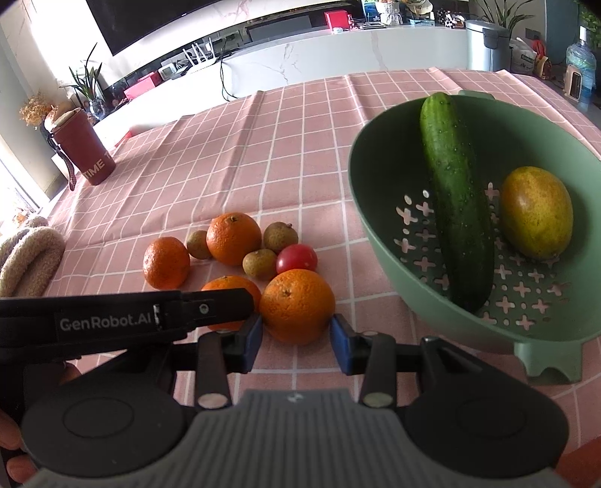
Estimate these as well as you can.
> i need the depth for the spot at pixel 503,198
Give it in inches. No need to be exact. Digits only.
6
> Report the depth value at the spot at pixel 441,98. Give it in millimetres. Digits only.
158
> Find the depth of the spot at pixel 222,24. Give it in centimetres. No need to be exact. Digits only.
129
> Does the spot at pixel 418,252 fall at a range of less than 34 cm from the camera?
Yes
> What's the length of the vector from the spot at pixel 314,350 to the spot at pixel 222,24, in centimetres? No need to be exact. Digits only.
194
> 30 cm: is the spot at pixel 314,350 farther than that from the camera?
No
